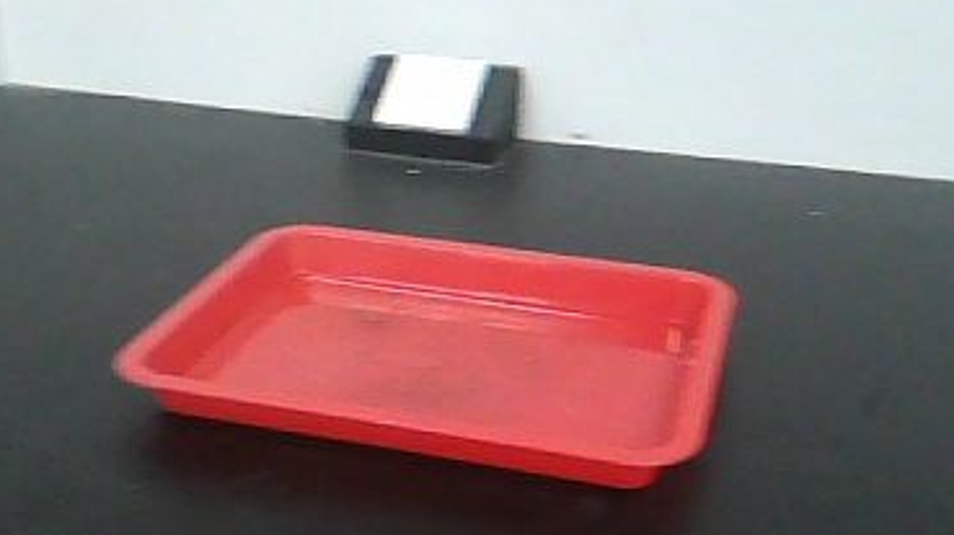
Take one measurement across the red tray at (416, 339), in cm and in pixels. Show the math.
Actual size ≈ 33.8 cm
Edges: (180, 300), (715, 389)
Size in the image = √((715 - 180)² + (389 - 300)²) = 542 px
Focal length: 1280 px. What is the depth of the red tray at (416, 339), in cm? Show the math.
Depth = focal length × actual size / size in the image = 1280 × 33.8 / 542 = 79.8 cm
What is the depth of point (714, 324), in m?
0.797
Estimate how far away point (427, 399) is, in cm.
76.6
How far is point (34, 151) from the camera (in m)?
1.183
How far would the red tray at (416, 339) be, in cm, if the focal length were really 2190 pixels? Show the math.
Depth = focal length × actual size / size in the image = 2190 × 33.8 / 542 = 136.6 cm
